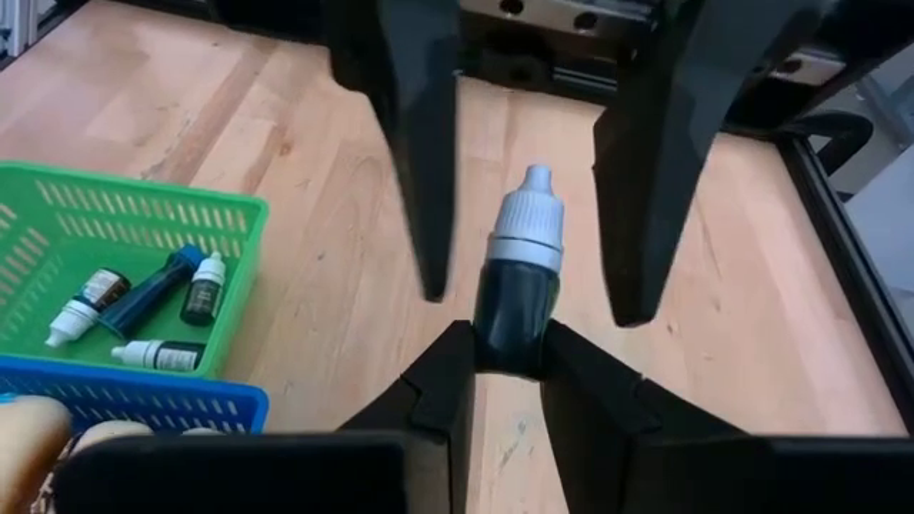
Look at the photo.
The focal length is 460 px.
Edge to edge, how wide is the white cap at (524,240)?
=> About 0.6 inches.
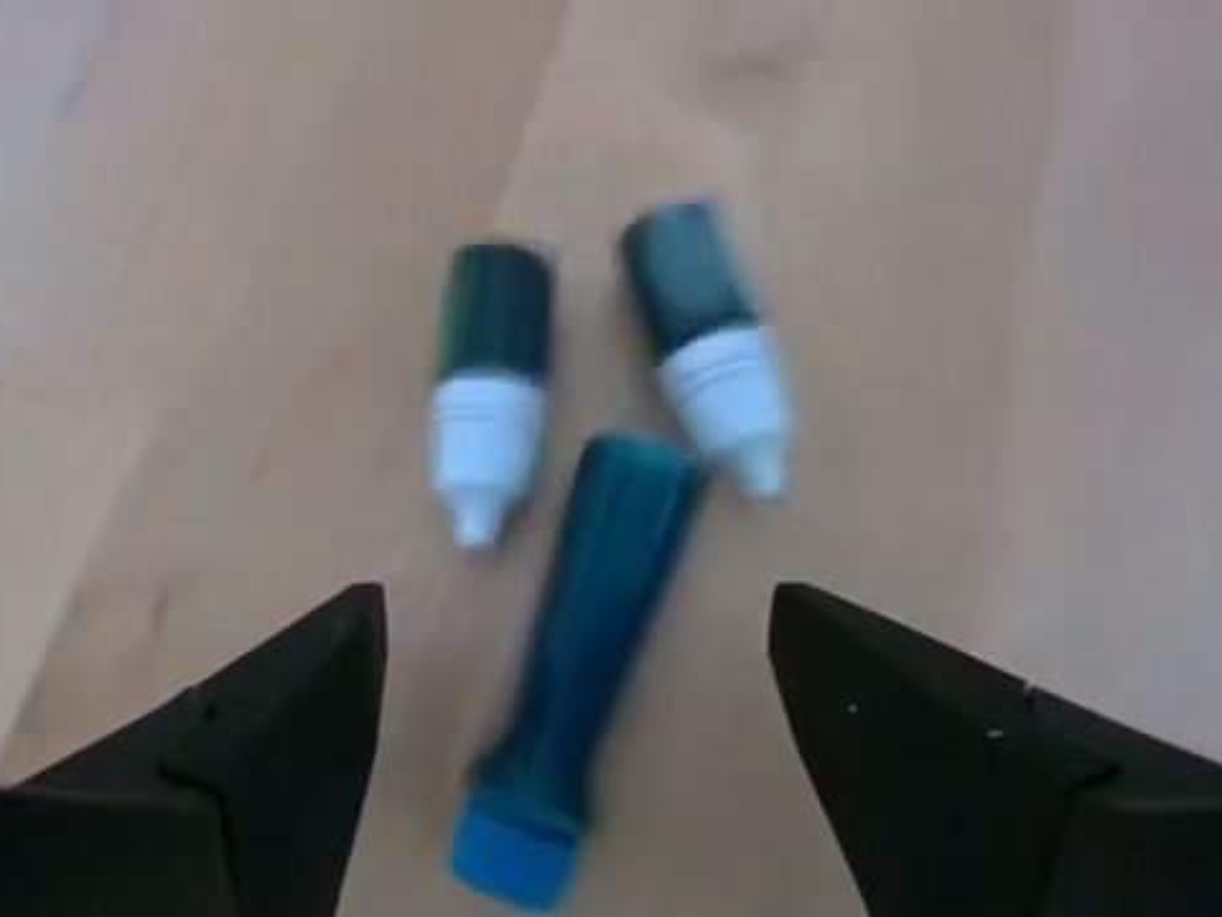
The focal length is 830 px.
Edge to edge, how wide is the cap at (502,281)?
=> About 0.7 inches.
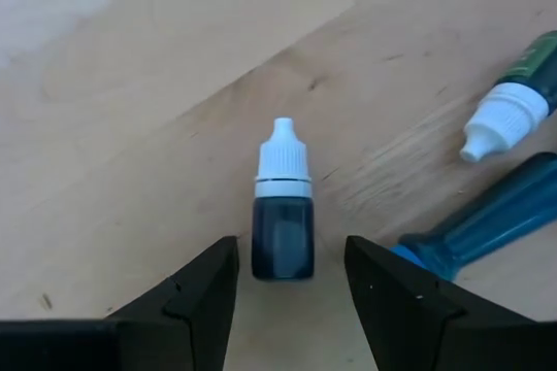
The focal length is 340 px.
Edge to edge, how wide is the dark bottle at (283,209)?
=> About 0.6 inches.
